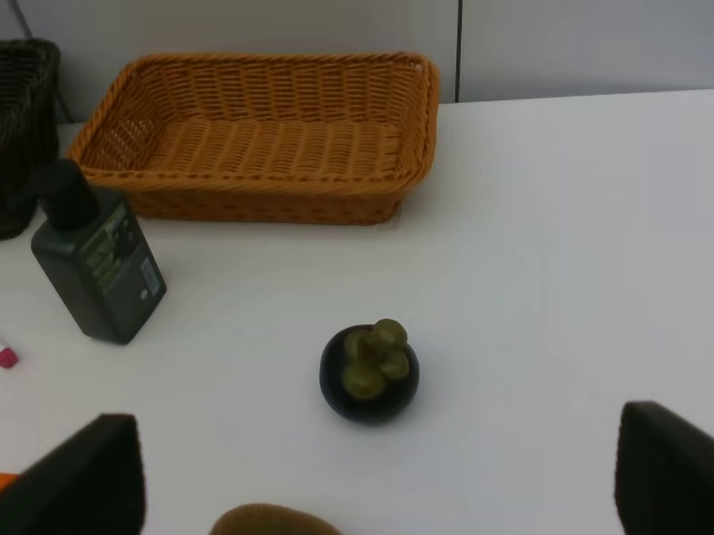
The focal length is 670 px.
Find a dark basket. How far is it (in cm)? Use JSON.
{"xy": [25, 112], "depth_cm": 59.8}
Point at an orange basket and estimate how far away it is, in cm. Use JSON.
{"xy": [258, 134], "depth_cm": 67.9}
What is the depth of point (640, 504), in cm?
11.0
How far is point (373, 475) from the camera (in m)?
0.41
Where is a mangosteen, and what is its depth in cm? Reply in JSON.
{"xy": [368, 371], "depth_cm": 40.4}
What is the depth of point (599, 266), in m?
0.51
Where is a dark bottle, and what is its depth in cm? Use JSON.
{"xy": [98, 260], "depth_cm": 44.2}
